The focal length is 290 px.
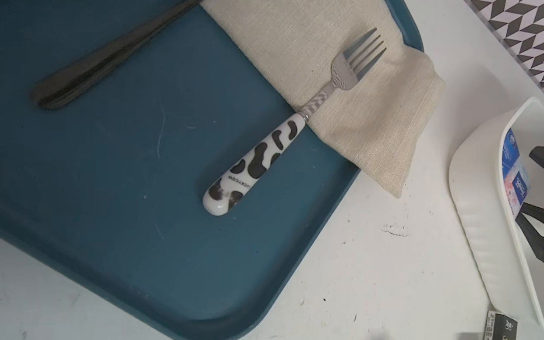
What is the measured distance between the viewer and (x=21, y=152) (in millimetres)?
160

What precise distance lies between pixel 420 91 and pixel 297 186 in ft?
0.45

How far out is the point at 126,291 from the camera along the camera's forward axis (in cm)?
16.3

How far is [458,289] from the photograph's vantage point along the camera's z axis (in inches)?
11.60

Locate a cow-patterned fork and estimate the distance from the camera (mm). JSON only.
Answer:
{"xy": [270, 154], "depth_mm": 195}

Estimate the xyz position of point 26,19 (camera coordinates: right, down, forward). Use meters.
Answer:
(-0.104, -0.060, 0.169)

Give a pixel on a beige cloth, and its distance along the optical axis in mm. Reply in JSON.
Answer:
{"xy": [379, 125], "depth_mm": 228}

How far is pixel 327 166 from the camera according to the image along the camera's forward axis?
8.94 inches

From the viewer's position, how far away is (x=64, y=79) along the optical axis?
6.57 inches

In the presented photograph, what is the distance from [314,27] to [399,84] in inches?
3.36

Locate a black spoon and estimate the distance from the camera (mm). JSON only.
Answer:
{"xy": [133, 40], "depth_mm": 181}

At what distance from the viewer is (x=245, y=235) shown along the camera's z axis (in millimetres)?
194

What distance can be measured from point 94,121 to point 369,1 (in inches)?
8.40

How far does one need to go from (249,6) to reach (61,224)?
0.15 metres

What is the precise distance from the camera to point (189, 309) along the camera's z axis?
0.17 m

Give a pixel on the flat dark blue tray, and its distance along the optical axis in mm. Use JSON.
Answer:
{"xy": [125, 207], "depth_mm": 171}

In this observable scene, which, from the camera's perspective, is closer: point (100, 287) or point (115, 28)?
point (100, 287)

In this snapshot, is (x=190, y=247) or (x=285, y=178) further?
(x=285, y=178)

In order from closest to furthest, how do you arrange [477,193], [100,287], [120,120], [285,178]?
[100,287]
[120,120]
[285,178]
[477,193]

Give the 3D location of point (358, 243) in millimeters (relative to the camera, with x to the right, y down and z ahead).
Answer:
(76, 60, 239)

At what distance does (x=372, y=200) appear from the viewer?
25.3 cm
